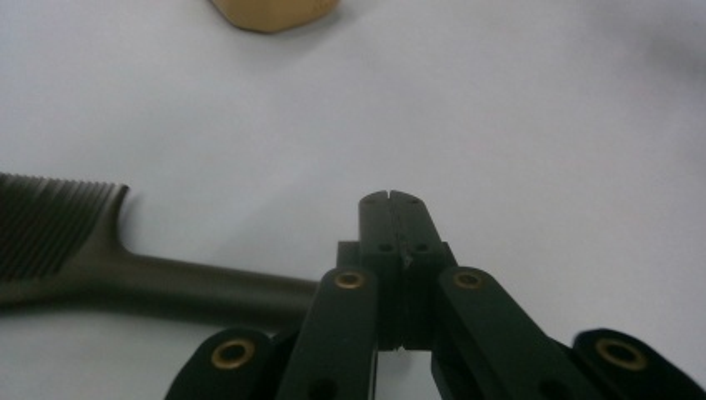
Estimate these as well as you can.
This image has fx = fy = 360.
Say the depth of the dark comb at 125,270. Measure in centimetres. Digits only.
11
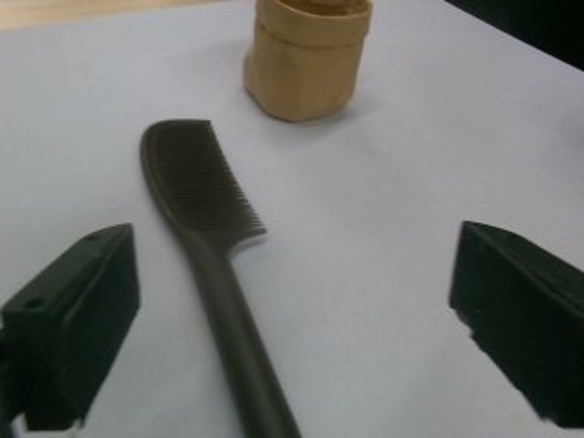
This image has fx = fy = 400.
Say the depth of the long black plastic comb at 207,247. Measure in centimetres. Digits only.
19
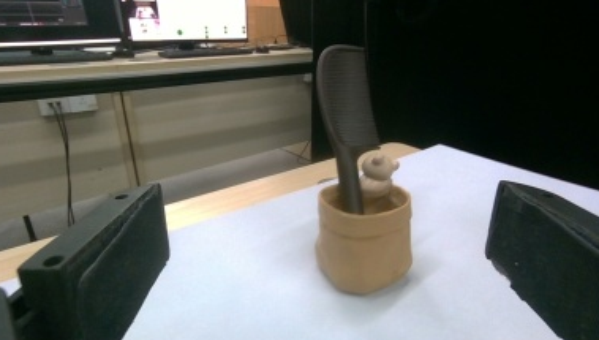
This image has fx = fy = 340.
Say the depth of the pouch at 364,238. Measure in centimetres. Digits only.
26
